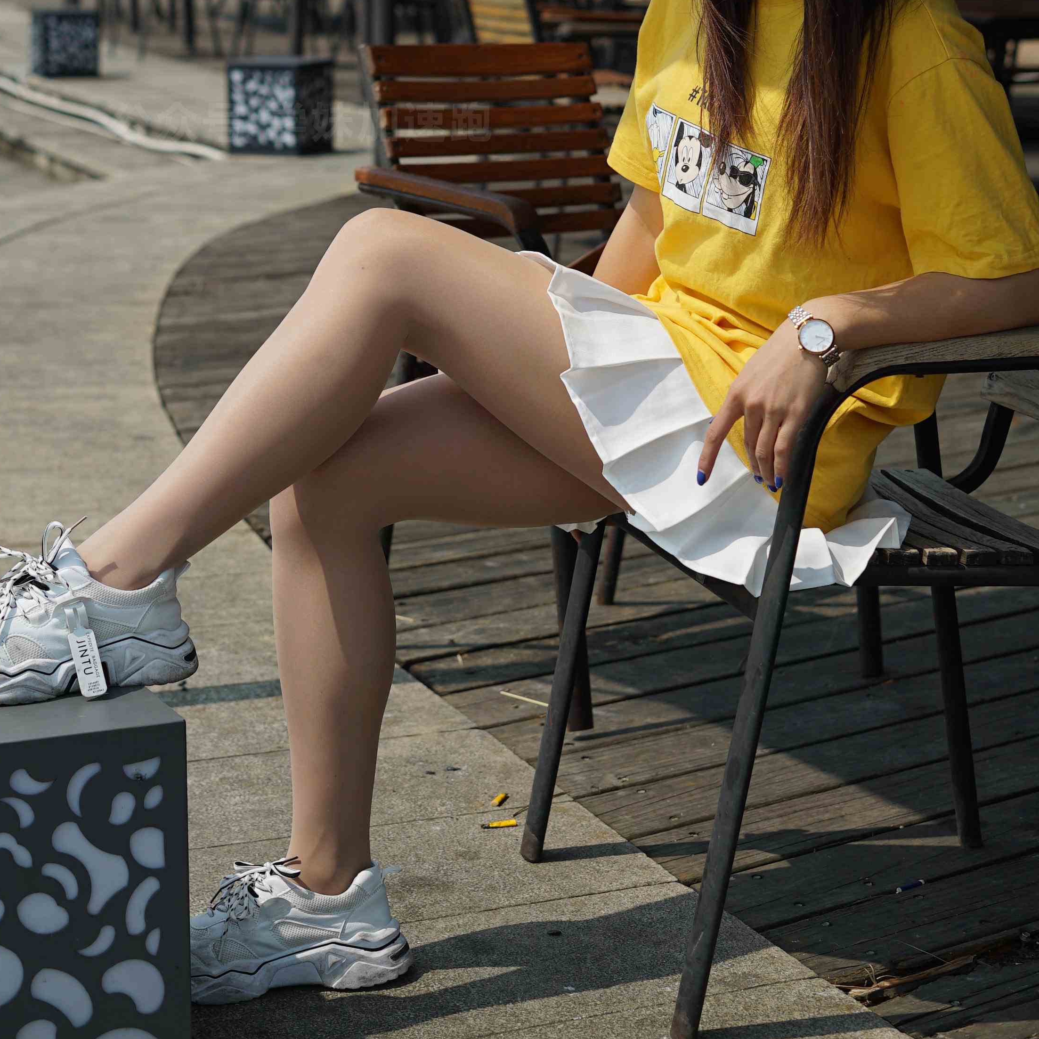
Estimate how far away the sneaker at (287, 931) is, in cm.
259.0
